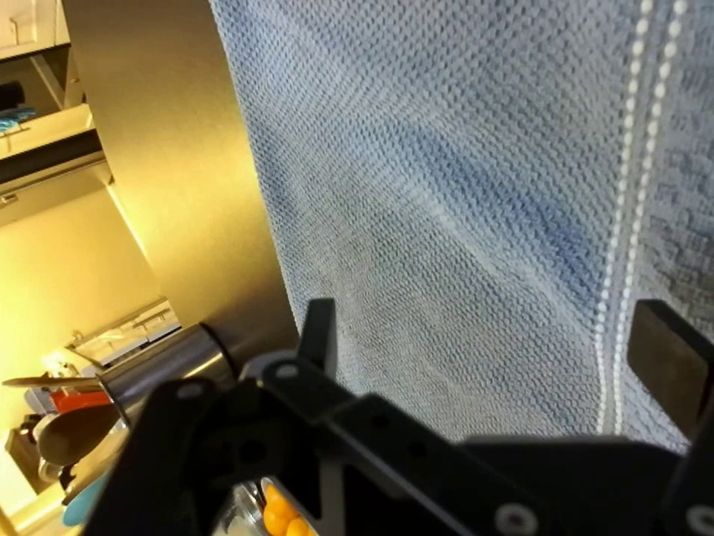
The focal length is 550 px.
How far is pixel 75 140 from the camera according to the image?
299.7cm

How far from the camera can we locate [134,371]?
0.762 m

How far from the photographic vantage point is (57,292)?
313.3cm

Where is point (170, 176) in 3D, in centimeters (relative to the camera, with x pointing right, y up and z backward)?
(-20.5, 10.1, -61.5)

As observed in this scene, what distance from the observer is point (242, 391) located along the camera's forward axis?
0.118 m

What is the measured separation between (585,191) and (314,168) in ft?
0.624

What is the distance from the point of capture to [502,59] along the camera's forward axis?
8.07 inches

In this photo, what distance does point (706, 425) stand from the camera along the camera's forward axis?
0.293 ft

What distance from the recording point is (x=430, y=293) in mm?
312

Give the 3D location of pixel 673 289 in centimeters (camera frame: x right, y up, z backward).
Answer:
(11.4, -0.8, -19.0)

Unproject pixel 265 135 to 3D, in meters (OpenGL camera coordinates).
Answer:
(-0.062, 0.091, -0.375)

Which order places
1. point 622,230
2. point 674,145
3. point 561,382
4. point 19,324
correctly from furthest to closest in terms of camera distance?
point 19,324 > point 561,382 > point 622,230 > point 674,145

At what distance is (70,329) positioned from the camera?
3.150 meters

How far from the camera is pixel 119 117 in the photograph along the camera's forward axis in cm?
65.5

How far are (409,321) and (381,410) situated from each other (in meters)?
0.255

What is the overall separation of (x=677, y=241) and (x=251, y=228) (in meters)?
0.382

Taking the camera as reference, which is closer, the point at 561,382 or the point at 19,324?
the point at 561,382

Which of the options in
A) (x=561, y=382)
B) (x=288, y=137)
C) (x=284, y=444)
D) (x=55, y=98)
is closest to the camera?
(x=284, y=444)

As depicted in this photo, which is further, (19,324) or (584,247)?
(19,324)

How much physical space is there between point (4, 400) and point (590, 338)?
3451 mm

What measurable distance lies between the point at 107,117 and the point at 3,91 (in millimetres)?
2036

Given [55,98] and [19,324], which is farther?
[19,324]
